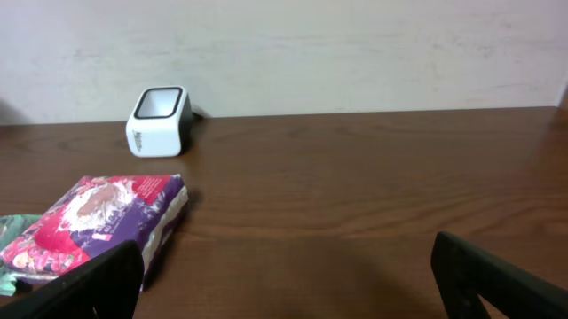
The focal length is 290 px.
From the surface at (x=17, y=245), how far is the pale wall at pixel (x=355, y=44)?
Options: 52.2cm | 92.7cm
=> 52.2cm
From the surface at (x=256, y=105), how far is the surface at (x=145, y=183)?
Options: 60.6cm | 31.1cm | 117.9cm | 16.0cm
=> 31.1cm
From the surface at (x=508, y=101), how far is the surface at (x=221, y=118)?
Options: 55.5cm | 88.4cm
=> 55.5cm
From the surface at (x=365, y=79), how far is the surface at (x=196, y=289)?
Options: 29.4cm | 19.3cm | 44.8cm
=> 44.8cm
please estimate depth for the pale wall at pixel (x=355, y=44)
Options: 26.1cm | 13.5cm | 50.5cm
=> 50.5cm
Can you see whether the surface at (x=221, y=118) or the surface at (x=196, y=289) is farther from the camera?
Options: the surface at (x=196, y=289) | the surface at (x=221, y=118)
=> the surface at (x=221, y=118)
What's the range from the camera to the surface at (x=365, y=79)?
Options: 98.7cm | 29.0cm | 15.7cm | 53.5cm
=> 53.5cm
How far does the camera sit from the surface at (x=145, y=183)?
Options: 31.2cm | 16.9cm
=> 31.2cm
